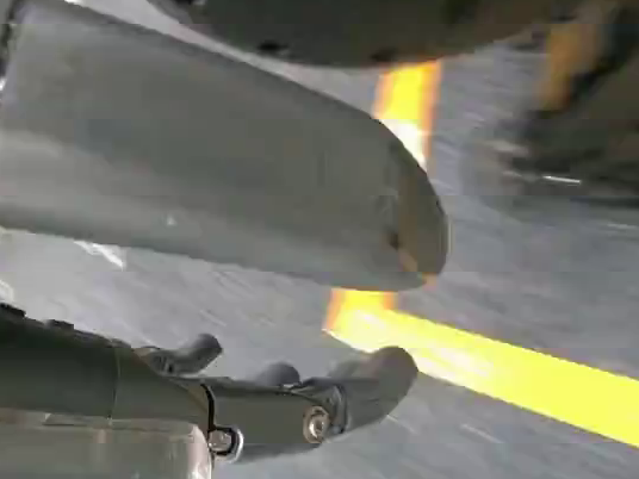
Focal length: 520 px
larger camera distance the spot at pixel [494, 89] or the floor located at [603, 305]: The spot at pixel [494, 89].
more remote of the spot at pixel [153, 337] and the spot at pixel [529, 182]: The spot at pixel [153, 337].
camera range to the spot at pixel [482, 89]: 67.7 cm.
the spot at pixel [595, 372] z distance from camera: 57.1 cm.
